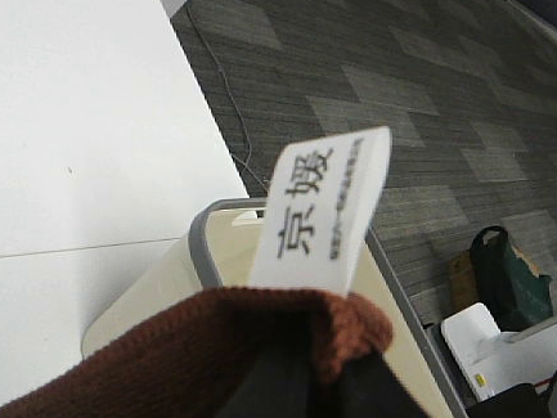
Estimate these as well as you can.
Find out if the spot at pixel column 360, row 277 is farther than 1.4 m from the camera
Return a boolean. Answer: false
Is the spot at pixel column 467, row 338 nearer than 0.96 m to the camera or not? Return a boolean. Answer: false
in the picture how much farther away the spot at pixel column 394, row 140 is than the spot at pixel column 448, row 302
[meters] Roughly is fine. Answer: ~0.5 m
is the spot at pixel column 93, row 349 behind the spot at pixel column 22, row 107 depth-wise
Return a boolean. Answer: false
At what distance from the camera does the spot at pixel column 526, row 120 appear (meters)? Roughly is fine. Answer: ~5.1 m
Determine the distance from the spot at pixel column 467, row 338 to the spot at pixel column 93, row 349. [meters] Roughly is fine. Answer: ~1.7 m
